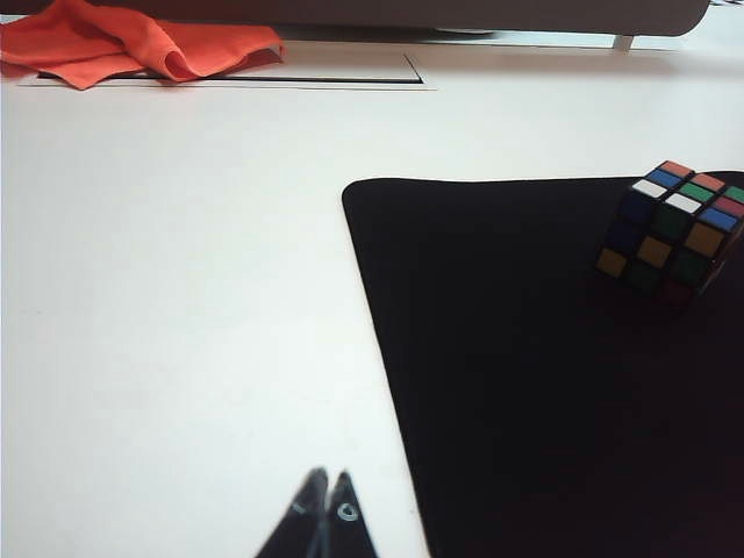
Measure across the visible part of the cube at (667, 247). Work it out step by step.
Real size ≈ 7.7 cm
Endpoints: (648, 294), (699, 173)
Apparent size = √((699 - 648)² + (294 - 173)²) = 131 px
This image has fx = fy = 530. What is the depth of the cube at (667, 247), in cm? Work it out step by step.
Distance = focal length × real size / apparent size = 530 × 7.7 / 131 = 31.2 cm
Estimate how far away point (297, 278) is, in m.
0.307
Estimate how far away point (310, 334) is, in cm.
27.4
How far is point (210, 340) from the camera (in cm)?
26.6
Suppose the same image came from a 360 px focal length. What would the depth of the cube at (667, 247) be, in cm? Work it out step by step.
Distance = focal length × real size / apparent size = 360 × 7.7 / 131 = 21.2 cm
